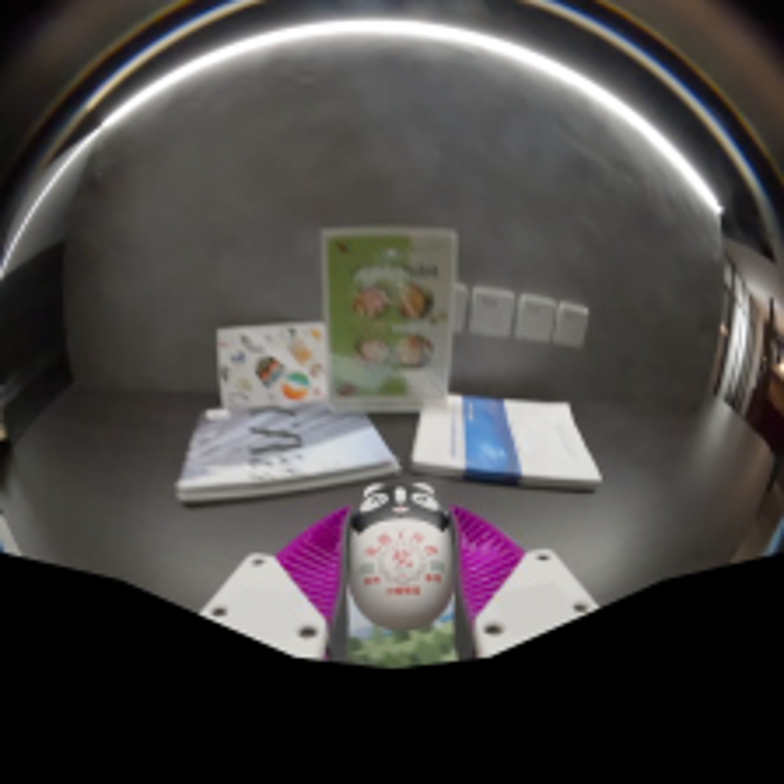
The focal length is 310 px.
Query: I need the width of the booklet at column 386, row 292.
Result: 20.2 centimeters
